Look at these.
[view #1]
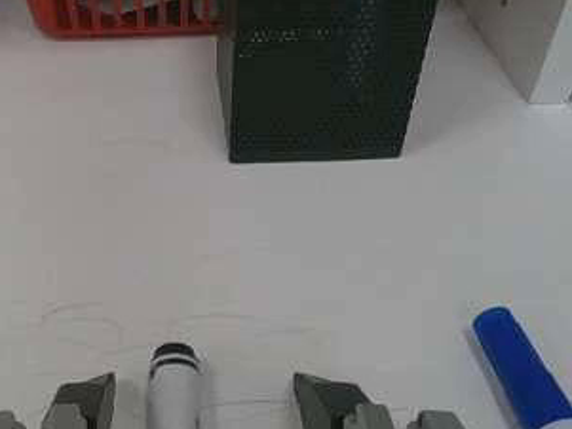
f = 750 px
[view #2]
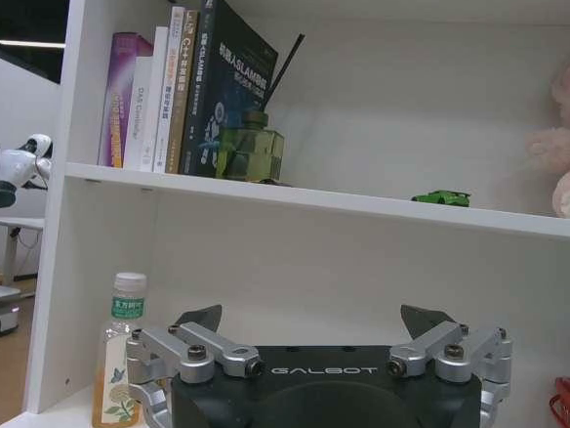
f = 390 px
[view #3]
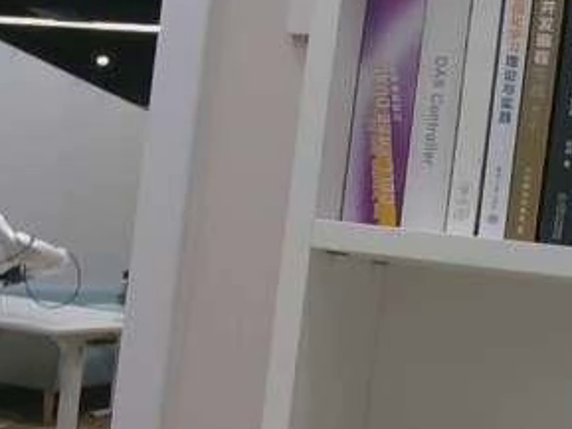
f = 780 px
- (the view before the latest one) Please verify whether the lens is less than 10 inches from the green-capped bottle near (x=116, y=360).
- no
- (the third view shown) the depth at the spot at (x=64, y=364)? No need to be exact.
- roughly 121 inches
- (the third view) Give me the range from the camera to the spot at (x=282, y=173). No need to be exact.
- roughly 30 inches
